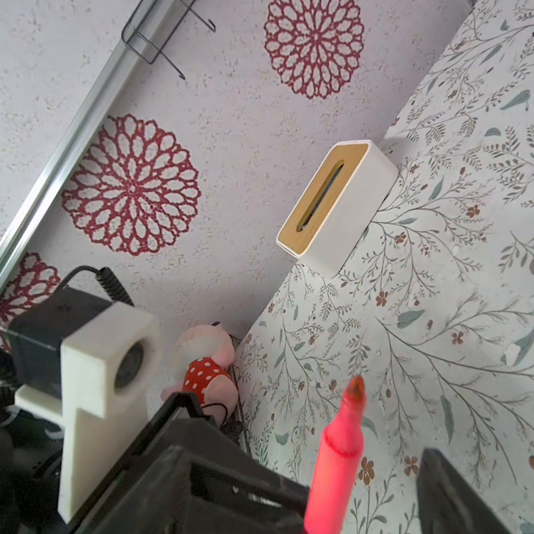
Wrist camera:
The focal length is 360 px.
Which would be closer to the fingertips, the wooden-topped tissue box @ column 340, row 200 or the pink pen @ column 340, row 452?
The pink pen.
